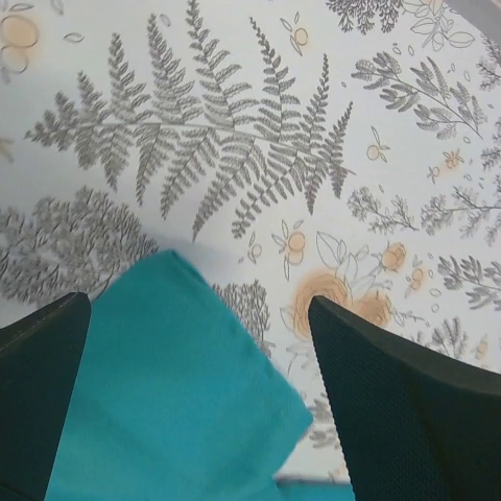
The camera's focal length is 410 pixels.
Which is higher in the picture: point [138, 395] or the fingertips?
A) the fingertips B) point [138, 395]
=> A
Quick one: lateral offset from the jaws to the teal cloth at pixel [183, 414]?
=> 0.7 cm left
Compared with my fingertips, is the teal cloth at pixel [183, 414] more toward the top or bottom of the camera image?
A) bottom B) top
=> A
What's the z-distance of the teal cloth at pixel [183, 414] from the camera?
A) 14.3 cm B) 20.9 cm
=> B
